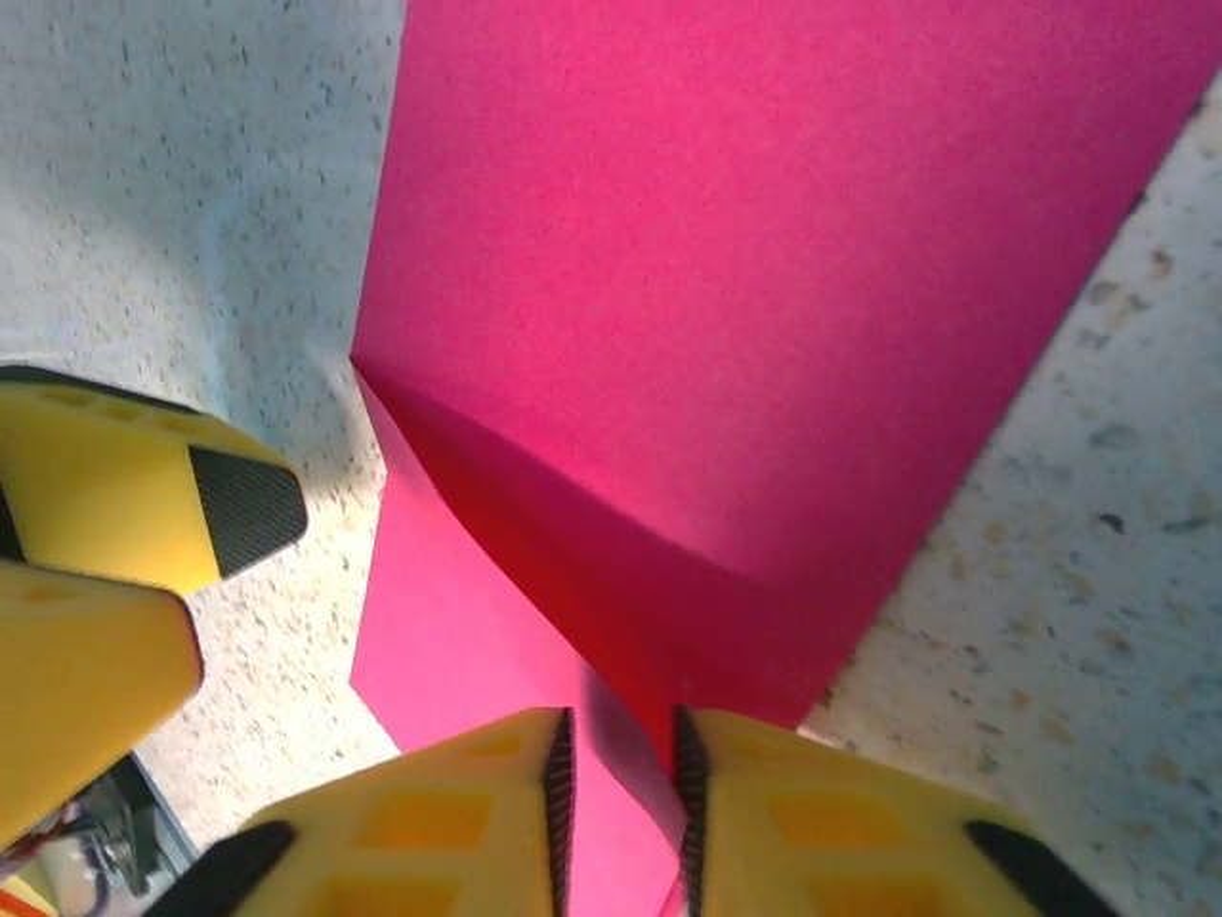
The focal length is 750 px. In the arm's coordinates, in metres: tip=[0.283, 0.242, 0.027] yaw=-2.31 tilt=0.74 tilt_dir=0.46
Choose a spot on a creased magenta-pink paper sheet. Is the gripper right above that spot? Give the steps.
Creased magenta-pink paper sheet: pixel (722, 276)
Where the gripper would land: (702, 690)
Gap right in the picture ~ 0.002 m
Gap up in the picture ~ 0.057 m
Picture right, in the arm's axes = (cos(yaw), sin(yaw)) = (cos(-2.31), sin(-2.31)) = (-0.674, -0.739)
Picture up, in the arm's axes = (-sin(yaw), cos(yaw)) = (0.739, -0.674)
Move = gap right * picture right + gap up * picture up = 0.002 * (-0.674, -0.739) + 0.057 * (0.739, -0.674) = (0.041, -0.040) m
New position = tip + move = (0.283, 0.242) + (0.041, -0.040) = (0.324, 0.202) m
Distance to move = sqrt(0.041**2 + (-0.040)**2) = 0.057 m
Lined up (within 0.02 m)? 0.057 >= 0.02, so no
